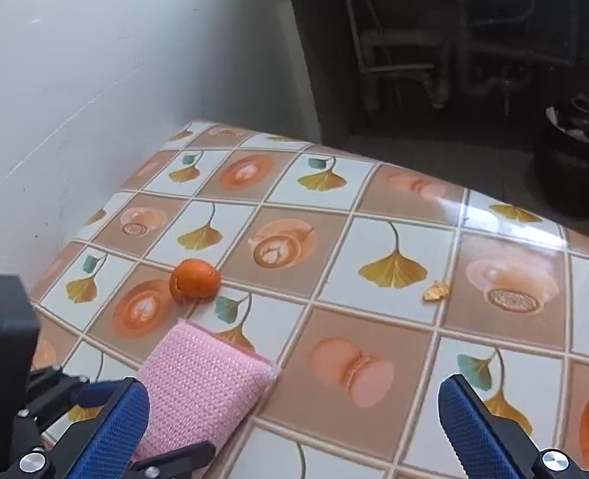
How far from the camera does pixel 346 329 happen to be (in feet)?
0.861

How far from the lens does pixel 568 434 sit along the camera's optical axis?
16.5cm

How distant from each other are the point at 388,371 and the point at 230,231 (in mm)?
208

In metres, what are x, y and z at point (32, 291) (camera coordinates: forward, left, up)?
(0.371, 0.310, -0.052)

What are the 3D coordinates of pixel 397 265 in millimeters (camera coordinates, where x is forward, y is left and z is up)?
(291, -81, -19)

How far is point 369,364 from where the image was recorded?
239mm

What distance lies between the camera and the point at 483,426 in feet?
0.254

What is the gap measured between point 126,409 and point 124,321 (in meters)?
0.250

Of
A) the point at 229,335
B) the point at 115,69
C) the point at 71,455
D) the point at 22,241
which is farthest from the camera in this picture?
the point at 115,69

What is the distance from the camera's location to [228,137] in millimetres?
524

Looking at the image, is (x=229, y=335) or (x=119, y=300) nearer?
(x=229, y=335)

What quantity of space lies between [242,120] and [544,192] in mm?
827

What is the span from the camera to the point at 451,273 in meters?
0.273

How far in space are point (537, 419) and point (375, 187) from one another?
0.253 metres

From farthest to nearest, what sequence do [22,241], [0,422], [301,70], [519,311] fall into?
[301,70]
[22,241]
[519,311]
[0,422]

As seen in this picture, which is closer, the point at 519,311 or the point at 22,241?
the point at 519,311

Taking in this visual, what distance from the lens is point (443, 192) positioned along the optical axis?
0.340 m

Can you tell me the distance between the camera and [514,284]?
251 millimetres

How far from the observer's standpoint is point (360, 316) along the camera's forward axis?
0.267 meters

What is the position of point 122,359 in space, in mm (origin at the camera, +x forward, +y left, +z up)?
(285, 145, -97)

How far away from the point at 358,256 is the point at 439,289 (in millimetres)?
73

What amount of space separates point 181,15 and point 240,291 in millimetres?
555

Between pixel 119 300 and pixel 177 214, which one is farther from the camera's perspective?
pixel 177 214
